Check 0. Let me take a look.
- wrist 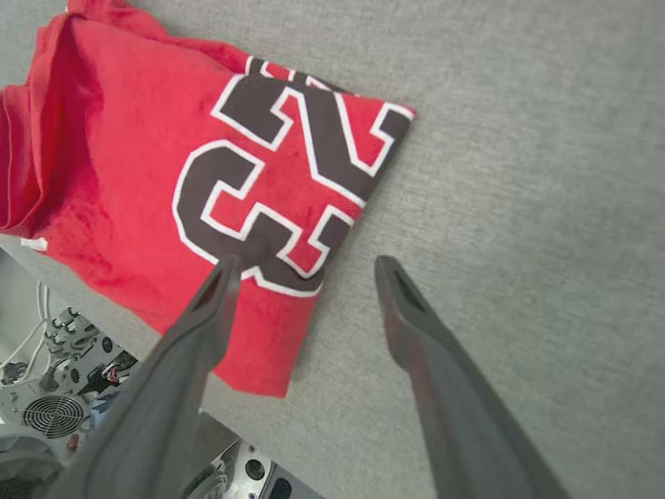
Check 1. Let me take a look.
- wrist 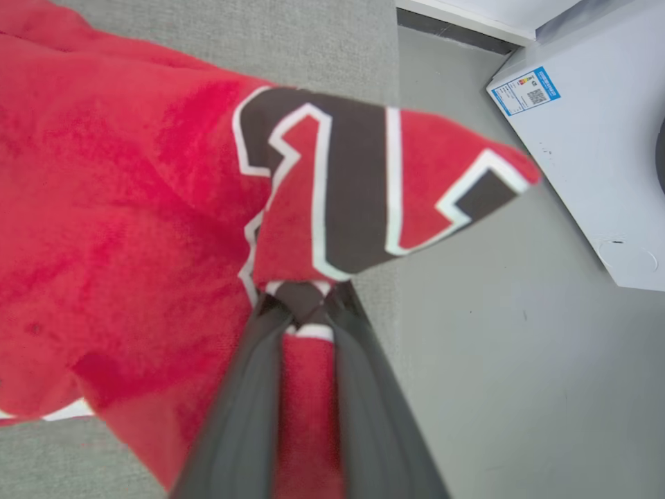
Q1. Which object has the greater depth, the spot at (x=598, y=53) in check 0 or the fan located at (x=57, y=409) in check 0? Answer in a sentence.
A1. In terms of distance to the camera, between the spot at (x=598, y=53) in check 0 and the fan located at (x=57, y=409) in check 0 the larger belongs to the fan located at (x=57, y=409) in check 0.

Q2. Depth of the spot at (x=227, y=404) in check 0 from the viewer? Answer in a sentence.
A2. From where the picture was taken, the spot at (x=227, y=404) in check 0 is about 7.9 in away.

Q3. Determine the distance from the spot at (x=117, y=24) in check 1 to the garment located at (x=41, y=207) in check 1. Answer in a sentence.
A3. The garment located at (x=41, y=207) in check 1 lies at a distance from the spot at (x=117, y=24) in check 1 of about 3.8 in.

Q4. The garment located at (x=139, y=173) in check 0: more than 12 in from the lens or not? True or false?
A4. False.

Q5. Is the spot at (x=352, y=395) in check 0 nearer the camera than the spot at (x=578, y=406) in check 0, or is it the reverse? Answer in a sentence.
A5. Between the spot at (x=578, y=406) in check 0 and the spot at (x=352, y=395) in check 0, the nearer to the camera turns out to be the spot at (x=578, y=406) in check 0.

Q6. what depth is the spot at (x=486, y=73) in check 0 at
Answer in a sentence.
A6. The camera sees the spot at (x=486, y=73) in check 0 at a depth of 5.1 in.

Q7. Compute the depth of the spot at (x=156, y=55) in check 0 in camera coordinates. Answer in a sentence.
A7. The camera is separated from the spot at (x=156, y=55) in check 0 by 5.4 in.

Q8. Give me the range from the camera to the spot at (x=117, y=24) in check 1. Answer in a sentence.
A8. The z-distance from the camera to the spot at (x=117, y=24) in check 1 is 5.8 in.

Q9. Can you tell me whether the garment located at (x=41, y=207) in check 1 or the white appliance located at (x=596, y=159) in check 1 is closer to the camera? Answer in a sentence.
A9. Of the garment located at (x=41, y=207) in check 1 and the white appliance located at (x=596, y=159) in check 1, the camera is closer to the garment.

